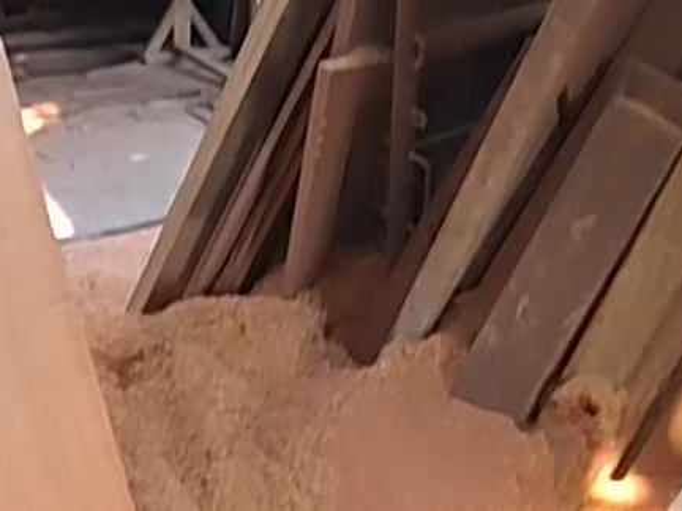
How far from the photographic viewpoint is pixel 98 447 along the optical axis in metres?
0.689

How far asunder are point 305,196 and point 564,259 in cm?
61.2

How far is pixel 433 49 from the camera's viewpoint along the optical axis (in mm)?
1717

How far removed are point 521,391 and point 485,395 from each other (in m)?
0.069

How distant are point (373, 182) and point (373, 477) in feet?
2.045

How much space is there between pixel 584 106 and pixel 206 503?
32.39 inches

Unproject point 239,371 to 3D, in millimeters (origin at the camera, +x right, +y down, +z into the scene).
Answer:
(-192, 219, 1840)

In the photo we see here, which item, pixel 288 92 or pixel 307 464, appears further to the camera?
pixel 288 92

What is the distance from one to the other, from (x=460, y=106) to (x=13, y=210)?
1.085 m

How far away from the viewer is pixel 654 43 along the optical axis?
134.3cm

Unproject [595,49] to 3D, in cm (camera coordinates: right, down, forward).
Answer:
(35.8, -28.9, 136.0)

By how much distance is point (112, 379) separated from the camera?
1.936 meters

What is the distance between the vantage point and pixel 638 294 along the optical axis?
139.0 cm

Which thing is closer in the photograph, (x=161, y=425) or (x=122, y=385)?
(x=161, y=425)

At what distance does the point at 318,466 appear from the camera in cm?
147.1

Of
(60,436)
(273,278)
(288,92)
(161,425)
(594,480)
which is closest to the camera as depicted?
(60,436)

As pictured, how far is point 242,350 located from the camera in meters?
1.895

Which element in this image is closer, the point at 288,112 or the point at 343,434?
the point at 343,434

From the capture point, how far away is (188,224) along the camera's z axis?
216.2 cm

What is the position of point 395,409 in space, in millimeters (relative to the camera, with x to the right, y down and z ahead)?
(88, 249, 1572)

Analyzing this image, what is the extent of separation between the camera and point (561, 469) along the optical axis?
1455 mm

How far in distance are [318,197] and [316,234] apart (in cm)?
8.6

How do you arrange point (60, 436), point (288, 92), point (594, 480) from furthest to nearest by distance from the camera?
point (288, 92)
point (594, 480)
point (60, 436)
